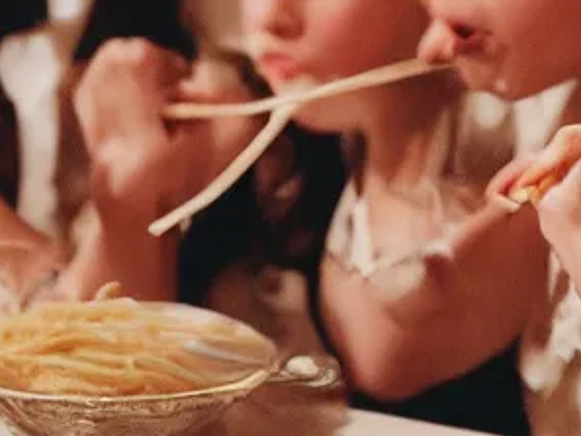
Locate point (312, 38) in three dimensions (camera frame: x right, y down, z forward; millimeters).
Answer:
(25, -219, 2390)

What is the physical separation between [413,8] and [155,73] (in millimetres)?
369

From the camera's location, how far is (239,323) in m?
2.21

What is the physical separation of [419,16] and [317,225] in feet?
1.00

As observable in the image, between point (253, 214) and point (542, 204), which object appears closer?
point (542, 204)

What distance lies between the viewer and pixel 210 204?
8.21 feet

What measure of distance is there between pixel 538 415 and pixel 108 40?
72 centimetres

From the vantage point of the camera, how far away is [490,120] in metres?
2.31

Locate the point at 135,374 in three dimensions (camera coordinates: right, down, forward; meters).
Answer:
(-0.16, 0.16, 2.05)

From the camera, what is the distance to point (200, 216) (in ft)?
8.24

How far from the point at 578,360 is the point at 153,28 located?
68cm

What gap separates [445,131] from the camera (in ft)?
7.73

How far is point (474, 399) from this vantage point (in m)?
2.38

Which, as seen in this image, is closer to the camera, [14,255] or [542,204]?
[542,204]

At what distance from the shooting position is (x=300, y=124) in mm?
2453

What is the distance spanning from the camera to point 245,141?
8.14 ft

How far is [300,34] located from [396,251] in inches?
11.3

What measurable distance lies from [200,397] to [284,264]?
0.52 m

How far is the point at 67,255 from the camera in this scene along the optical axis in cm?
256

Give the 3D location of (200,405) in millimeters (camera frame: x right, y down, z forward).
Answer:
(-92, 191, 2001)
